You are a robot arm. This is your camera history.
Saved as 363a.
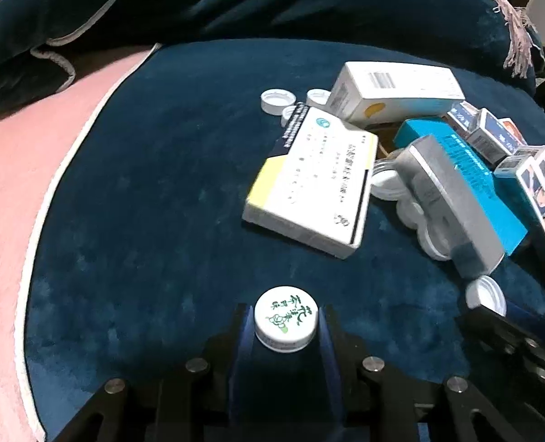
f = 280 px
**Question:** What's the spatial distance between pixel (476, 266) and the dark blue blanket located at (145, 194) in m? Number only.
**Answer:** 0.232

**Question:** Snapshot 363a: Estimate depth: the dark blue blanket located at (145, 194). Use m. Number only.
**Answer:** 0.189

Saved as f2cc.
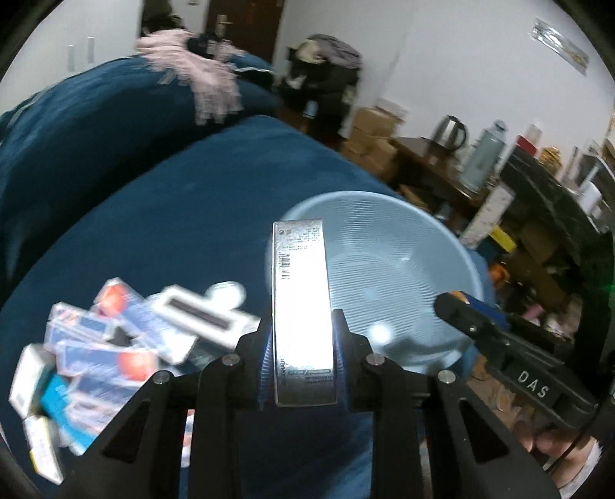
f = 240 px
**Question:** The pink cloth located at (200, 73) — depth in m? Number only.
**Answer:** 0.444

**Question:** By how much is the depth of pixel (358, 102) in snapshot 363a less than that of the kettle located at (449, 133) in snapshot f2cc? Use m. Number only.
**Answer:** 0.873

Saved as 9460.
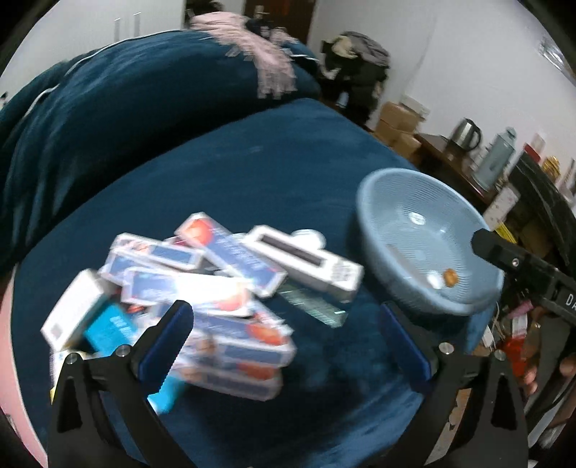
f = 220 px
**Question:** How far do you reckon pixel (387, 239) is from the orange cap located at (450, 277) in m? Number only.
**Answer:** 0.127

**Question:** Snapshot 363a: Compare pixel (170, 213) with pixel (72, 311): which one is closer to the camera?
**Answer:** pixel (72, 311)

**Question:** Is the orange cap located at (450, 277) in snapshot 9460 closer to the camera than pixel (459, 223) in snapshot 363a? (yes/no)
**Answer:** no

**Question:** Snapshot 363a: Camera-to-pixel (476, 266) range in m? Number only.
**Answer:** 0.142

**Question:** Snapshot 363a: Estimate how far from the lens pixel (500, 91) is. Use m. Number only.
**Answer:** 0.479

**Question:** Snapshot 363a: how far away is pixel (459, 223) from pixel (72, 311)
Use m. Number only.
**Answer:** 0.242

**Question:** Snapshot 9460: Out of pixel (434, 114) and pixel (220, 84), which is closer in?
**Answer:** pixel (220, 84)

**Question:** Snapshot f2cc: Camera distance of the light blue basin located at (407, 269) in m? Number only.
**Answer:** 0.351

